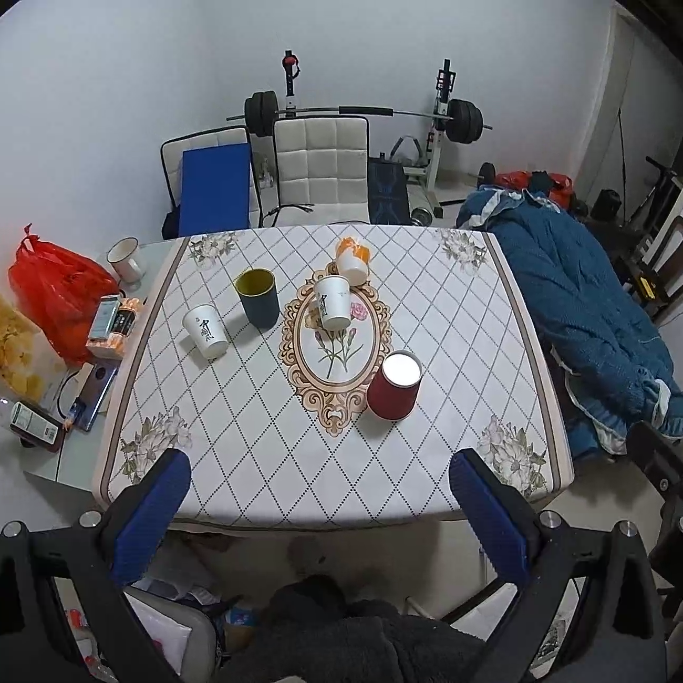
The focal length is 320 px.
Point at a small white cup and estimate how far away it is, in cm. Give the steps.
Pixel: (331, 290)
Opposite edges: (331, 275), (333, 331)
Size in pixels = √((333 − 331)² + (331 − 275)²) = 56 px
Actual size ≈ 10.4 cm
Distance = focal length × actual size ÷ size in pixels = 320 × 10.4 ÷ 56 = 59.4 cm
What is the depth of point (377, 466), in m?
0.472
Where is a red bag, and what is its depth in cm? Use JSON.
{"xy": [57, 285], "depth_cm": 51.0}
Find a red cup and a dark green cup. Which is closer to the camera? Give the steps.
Red cup: pixel (393, 390), depth ≈ 44.2 cm
Dark green cup: pixel (256, 285), depth ≈ 56.7 cm
Comparison: 44.2 < 56.7
Answer: red cup
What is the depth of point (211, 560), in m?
0.943
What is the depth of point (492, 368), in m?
0.550
